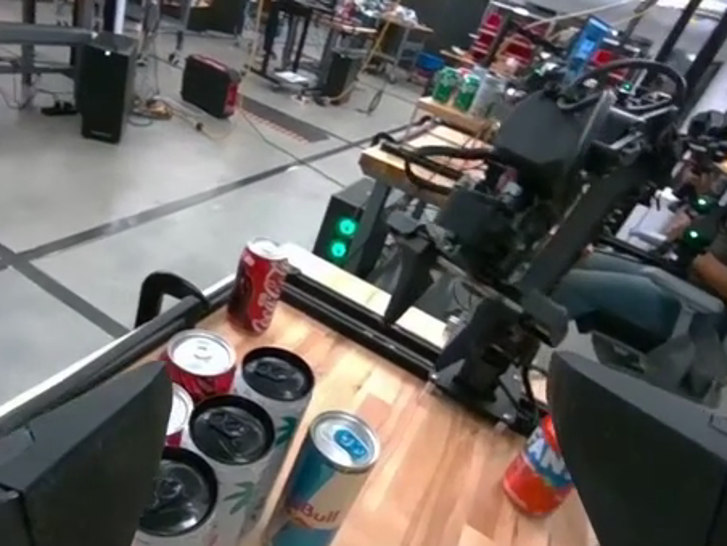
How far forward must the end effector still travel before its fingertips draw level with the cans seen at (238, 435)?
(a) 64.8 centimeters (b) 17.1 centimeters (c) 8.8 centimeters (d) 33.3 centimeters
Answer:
(b) 17.1 centimeters
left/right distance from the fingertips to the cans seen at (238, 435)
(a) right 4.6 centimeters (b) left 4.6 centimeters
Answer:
(b) left 4.6 centimeters
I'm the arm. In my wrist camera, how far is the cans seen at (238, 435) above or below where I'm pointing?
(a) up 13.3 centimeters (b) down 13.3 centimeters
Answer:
(b) down 13.3 centimeters
